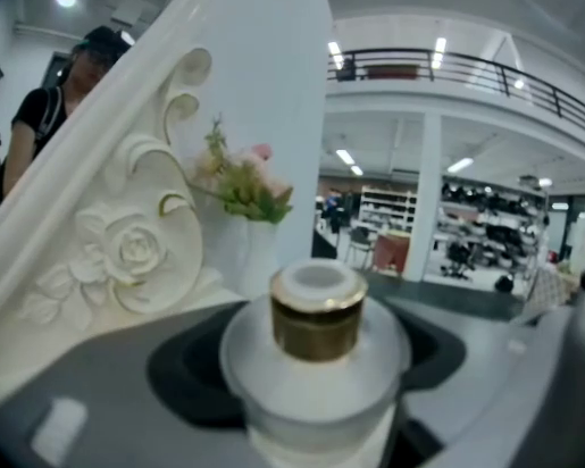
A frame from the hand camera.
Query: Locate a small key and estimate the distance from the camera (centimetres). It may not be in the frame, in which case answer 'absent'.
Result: absent
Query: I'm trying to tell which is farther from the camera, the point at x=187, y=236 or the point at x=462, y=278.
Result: The point at x=462, y=278.
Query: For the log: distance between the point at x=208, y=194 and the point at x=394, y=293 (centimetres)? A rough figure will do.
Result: About 204 centimetres.
